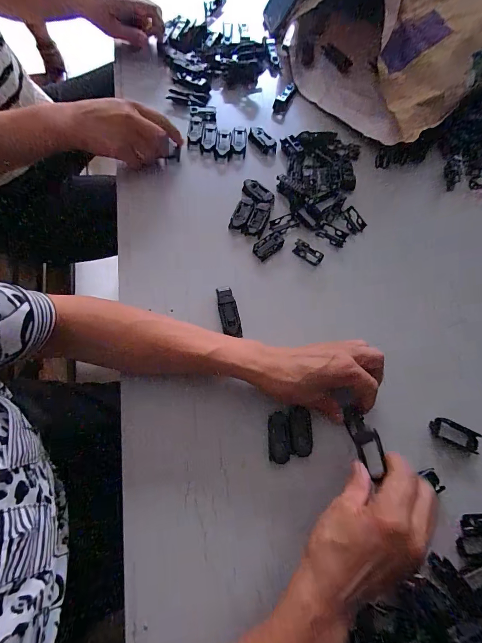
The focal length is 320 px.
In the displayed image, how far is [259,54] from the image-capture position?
20.85 inches

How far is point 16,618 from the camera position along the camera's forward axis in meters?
0.191

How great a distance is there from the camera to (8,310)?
25.2 centimetres

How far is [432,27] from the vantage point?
1.460 feet

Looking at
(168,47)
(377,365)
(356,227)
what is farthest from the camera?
(168,47)

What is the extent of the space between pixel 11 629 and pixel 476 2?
80.6cm

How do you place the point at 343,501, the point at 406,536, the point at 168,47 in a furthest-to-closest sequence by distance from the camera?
the point at 168,47 > the point at 343,501 > the point at 406,536

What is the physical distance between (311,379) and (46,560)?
253mm

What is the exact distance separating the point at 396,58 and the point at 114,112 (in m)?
0.406

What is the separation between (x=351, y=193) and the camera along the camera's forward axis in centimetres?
45.4

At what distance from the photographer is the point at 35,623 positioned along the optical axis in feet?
0.677

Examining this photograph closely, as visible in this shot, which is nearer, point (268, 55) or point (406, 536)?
point (406, 536)

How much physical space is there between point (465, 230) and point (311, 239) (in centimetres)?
21.7

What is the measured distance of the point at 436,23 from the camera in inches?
17.51

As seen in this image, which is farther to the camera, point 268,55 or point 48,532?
point 268,55

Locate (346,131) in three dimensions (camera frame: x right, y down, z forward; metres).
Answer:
(0.165, -0.295, 0.491)

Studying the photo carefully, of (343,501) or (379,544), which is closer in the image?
(379,544)

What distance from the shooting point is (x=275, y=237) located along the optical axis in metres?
0.420

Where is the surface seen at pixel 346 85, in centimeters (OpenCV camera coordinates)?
(18.4, -41.0, 54.8)

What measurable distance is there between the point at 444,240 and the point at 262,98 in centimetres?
36.9

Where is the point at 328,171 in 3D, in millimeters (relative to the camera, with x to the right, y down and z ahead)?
(129, -220, 464)

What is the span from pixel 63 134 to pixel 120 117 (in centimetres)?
8.1

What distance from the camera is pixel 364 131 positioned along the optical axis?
48.2cm
